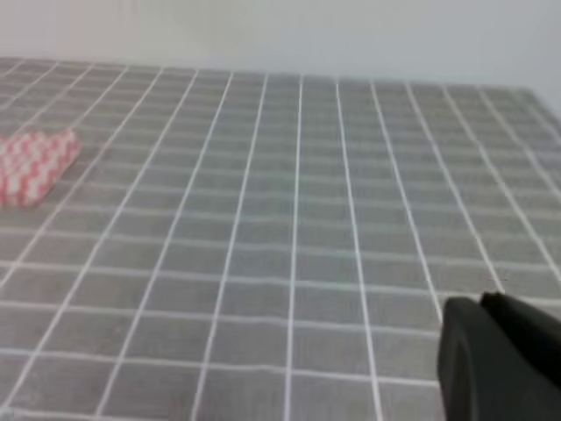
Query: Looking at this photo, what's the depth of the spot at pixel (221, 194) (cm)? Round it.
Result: Approximately 43 cm.
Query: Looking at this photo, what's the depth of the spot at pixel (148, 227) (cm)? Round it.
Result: Roughly 39 cm from the viewpoint.
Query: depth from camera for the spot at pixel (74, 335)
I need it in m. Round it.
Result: 0.30 m or so.
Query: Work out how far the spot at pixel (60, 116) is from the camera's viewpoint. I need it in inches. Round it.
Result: Maybe 21 in.
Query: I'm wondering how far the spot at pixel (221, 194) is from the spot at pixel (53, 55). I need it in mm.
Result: roughly 392 mm
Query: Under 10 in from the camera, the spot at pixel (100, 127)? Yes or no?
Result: no
